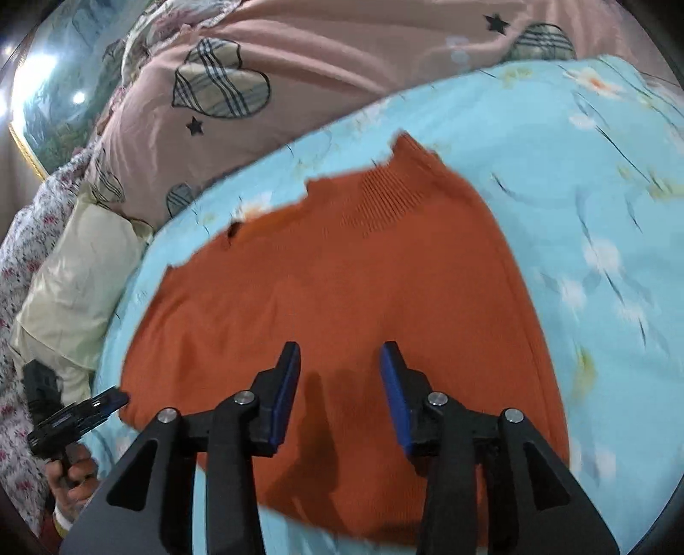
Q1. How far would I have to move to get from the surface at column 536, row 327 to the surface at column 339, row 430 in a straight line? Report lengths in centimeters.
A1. The distance is about 11.6 cm.

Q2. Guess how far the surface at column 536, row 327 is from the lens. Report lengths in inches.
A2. I'd estimate 4.1 in.

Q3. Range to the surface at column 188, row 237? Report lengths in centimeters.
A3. Somewhere near 45.0 cm.

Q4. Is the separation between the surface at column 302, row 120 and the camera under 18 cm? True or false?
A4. False.

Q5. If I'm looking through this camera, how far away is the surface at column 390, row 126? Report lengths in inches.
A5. Around 11.6 in.

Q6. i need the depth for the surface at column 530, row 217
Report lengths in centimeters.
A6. The camera is 14.4 cm from the surface at column 530, row 217.

